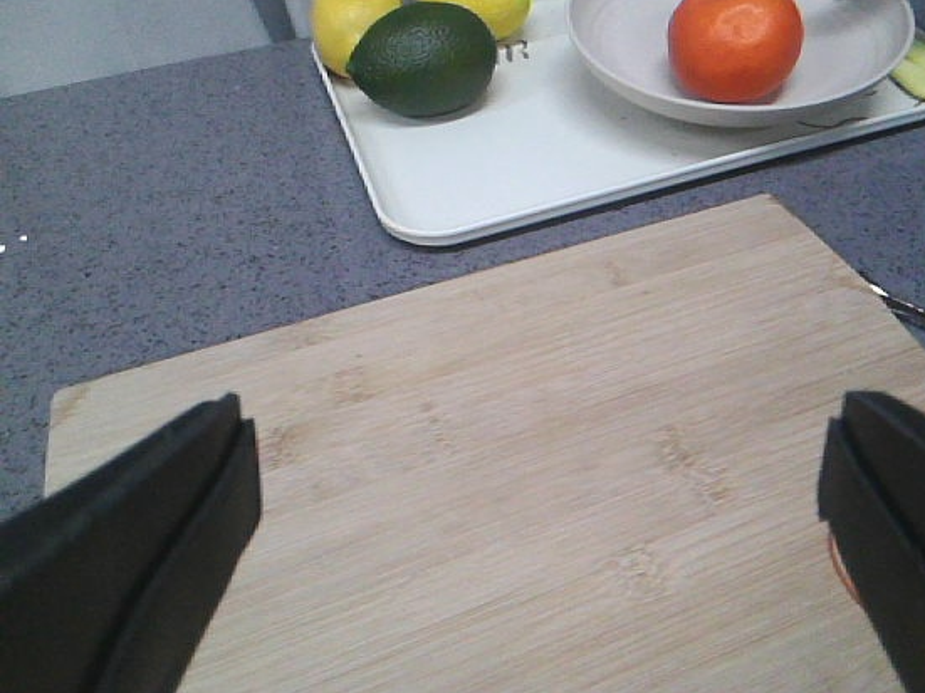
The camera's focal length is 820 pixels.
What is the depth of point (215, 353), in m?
0.338
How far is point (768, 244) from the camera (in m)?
0.378
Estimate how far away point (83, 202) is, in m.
0.455
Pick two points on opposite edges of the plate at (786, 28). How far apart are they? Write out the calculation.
Real size ≈ 19.5 cm
Endpoints: (568, 28), (914, 28)
Apparent size = 914 − 568 = 346 px
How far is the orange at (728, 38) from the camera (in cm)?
43.1
